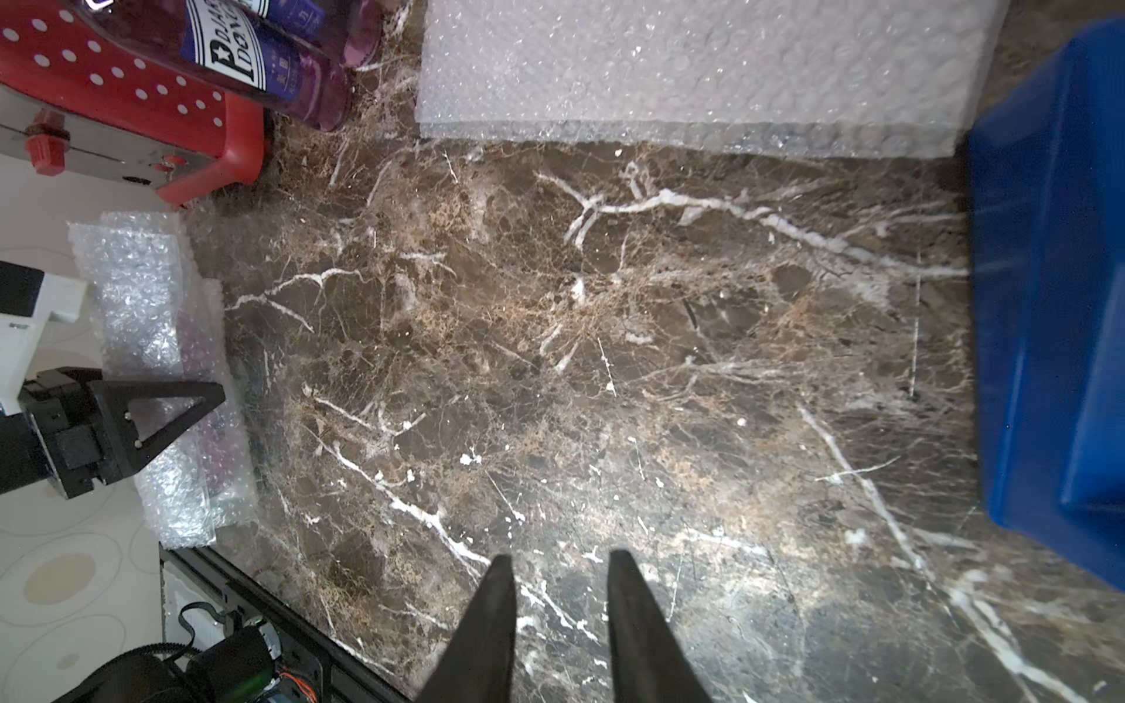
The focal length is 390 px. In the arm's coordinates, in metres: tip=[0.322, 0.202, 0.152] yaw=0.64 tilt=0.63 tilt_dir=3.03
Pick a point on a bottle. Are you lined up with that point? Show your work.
Bottle: at (205, 37)
Spot straight below the gripper: (682, 436)
Offset right in the image ≈ -0.270 m
Offset up in the image ≈ 0.221 m
Image right, in the arm's axes = (cos(yaw), sin(yaw)) = (cos(0.64), sin(0.64)) = (0.802, 0.597)
Image up, in the arm's axes = (-sin(yaw), cos(yaw)) = (-0.597, 0.802)
Move = offset right × image right + offset up × image up = -0.270 × (0.802, 0.597) + 0.221 × (-0.597, 0.802) = (-0.348, 0.016) m
New position = tip + move = (0.322, 0.202) + (-0.348, 0.016) = (-0.026, 0.218) m
Length of the move = √((-0.348)² + 0.016²) = 0.348 m
Lined up (within 0.02 m)? 0.348 ≥ 0.02, so no
